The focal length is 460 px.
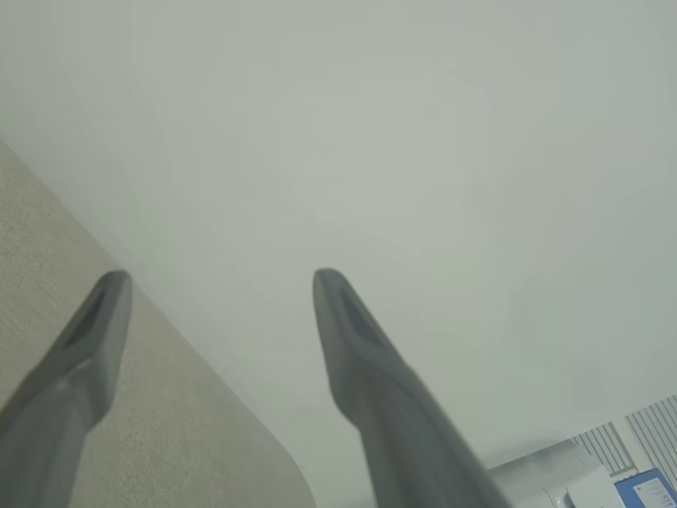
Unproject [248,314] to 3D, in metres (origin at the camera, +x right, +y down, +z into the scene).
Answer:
(-0.150, 0.101, 0.758)

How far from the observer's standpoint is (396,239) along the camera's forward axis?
0.77 meters

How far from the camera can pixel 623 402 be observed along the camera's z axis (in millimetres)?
1207

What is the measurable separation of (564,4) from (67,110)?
637 millimetres

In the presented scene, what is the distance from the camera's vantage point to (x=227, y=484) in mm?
432

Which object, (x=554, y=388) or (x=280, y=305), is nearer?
(x=280, y=305)

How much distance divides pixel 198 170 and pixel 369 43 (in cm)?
26.7

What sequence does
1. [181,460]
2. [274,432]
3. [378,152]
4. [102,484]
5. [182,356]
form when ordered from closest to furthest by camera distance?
1. [102,484]
2. [181,460]
3. [182,356]
4. [378,152]
5. [274,432]

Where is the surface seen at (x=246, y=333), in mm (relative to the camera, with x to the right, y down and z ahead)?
(-158, 137, 781)

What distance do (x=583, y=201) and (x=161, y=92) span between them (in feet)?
2.26

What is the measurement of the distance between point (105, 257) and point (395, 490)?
0.43 meters

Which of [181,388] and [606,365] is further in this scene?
[606,365]

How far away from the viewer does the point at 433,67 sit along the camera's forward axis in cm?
62.9

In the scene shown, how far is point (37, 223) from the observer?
0.33 m

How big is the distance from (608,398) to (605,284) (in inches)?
14.77

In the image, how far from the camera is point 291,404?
917 mm

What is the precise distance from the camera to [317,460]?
3.439ft

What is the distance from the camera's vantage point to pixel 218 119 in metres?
0.57

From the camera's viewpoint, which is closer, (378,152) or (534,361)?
(378,152)

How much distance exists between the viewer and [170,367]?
0.44 m

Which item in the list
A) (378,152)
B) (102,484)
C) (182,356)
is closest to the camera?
(102,484)

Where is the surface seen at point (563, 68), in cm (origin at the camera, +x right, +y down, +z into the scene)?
(30.0, -25.3, 69.1)

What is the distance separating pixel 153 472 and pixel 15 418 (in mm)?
310
